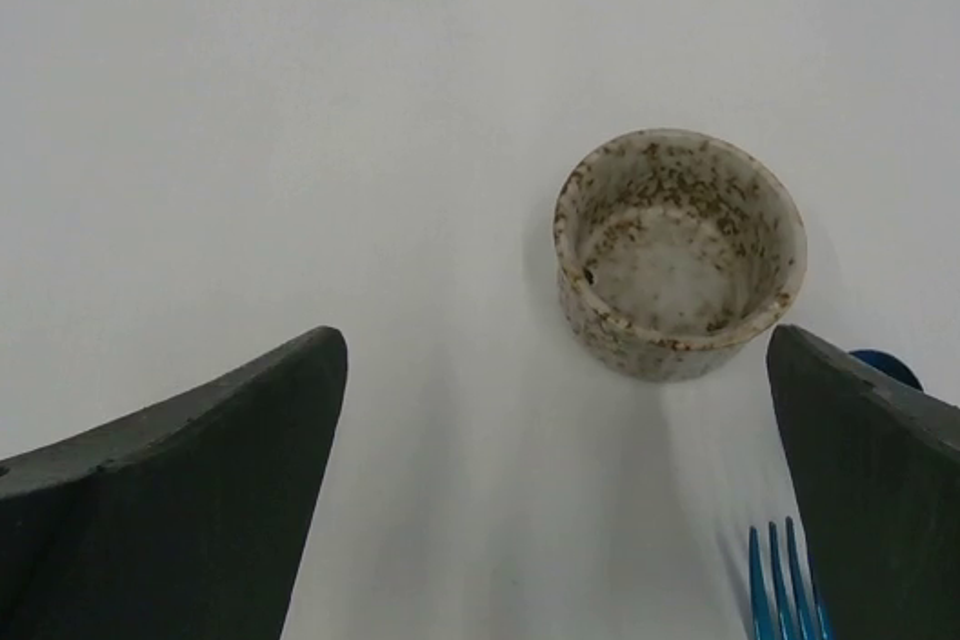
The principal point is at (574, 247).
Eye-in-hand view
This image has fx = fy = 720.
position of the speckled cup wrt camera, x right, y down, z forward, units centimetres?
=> (3.5, -0.5, 24.2)
